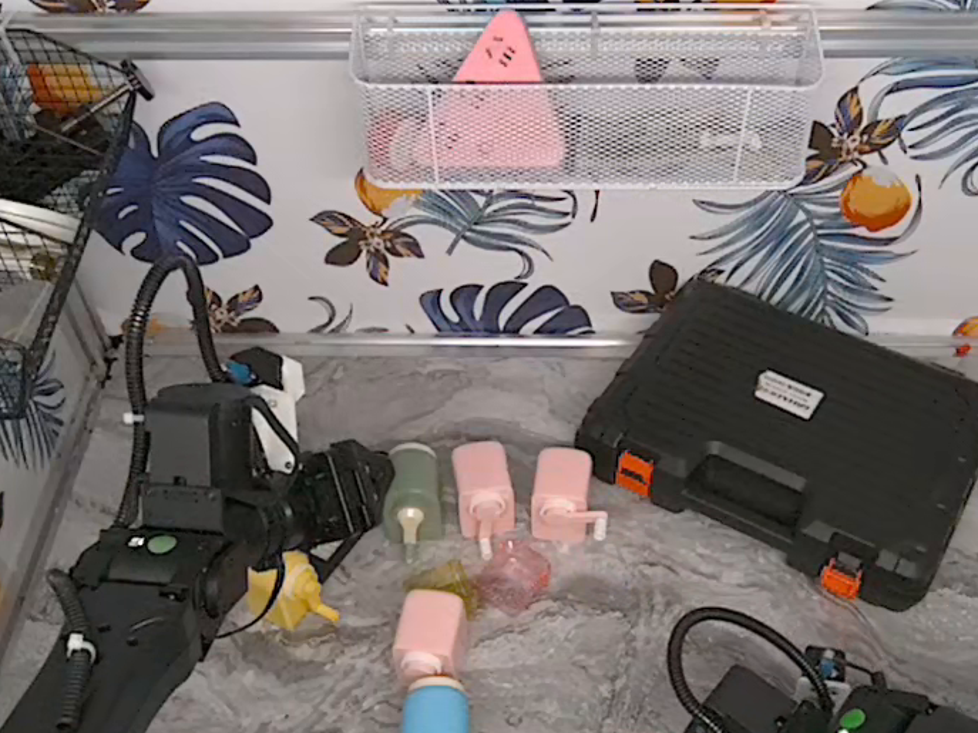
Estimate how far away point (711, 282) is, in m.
1.23
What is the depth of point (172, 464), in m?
0.64
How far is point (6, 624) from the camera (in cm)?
105.9
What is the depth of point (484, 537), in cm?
105.6
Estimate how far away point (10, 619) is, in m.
1.06
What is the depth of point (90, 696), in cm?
51.1
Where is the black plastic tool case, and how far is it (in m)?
(891, 459), 1.049 m
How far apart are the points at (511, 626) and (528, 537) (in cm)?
9.8
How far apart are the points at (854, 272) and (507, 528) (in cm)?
50.6
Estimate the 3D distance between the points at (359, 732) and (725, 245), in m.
0.65
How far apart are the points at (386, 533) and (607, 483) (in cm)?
23.0
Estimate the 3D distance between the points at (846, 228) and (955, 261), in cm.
14.3
